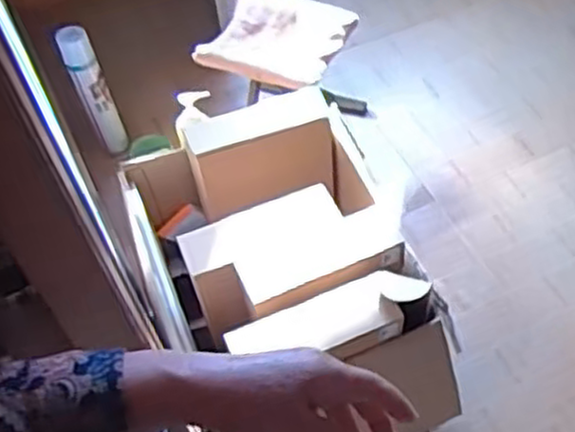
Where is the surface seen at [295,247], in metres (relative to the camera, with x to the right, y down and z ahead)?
(0.016, 0.052, 1.212)

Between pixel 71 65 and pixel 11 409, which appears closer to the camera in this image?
pixel 11 409

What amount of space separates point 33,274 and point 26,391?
14.0 cm

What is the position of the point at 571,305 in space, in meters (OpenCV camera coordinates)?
(0.619, 0.194, 1.527)

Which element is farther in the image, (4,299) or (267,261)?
(267,261)

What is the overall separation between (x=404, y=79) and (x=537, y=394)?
3.062 ft

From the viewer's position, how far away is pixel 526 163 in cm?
178.4

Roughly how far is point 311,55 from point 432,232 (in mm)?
480

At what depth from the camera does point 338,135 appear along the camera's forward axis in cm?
138.5

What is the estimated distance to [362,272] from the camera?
113.7 cm

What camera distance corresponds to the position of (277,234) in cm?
121.8

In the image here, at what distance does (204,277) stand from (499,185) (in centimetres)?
88.6

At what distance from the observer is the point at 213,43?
1637mm

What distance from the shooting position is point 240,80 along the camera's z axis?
1936mm

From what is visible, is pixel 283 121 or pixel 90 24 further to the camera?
pixel 90 24

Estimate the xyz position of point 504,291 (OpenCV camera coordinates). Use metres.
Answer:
(0.473, 0.165, 1.551)

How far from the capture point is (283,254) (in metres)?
1.213

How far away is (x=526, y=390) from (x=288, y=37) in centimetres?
91.3

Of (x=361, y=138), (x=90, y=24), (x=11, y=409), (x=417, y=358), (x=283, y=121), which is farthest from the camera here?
(x=90, y=24)

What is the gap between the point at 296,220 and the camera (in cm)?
121.8

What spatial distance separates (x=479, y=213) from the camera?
1.687m

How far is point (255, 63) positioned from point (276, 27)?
0.105 meters

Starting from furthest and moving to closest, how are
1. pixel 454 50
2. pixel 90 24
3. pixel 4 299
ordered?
pixel 90 24 → pixel 454 50 → pixel 4 299
